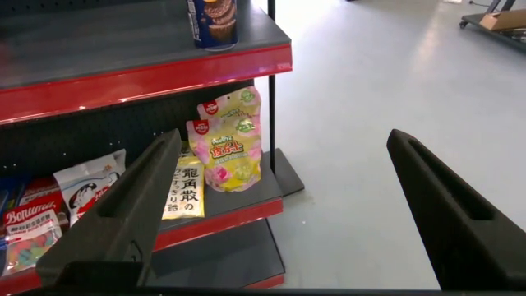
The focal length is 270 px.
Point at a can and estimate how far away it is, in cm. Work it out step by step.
Pixel: (212, 13)
Edges: (191, 25), (236, 25)
Size in the image = 236 - 191 = 45 px
True size ≈ 6.1 cm
Distance from the camera = focal length · true size / size in the image = 270 · 6.1 / 45 = 36.6 cm
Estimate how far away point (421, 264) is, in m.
1.110
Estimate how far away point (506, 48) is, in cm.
237.9
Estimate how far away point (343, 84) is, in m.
1.924
